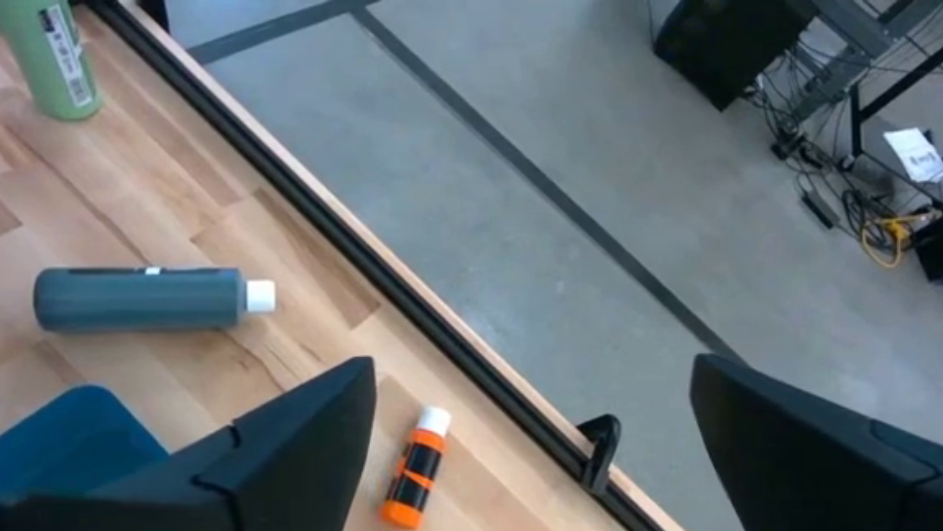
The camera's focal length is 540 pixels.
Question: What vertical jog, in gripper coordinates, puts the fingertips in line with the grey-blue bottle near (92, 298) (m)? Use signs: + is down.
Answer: 0.088

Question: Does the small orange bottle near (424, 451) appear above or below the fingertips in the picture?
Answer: below

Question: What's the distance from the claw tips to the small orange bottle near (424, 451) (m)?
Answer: 0.367

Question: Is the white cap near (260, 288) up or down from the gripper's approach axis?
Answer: down

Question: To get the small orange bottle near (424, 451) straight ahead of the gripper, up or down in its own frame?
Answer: down

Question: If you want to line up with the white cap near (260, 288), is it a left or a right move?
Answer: left

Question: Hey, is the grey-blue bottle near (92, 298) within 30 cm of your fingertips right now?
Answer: no

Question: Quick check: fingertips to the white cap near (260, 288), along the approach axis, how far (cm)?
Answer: 32.8

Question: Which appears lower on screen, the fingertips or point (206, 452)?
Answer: point (206, 452)

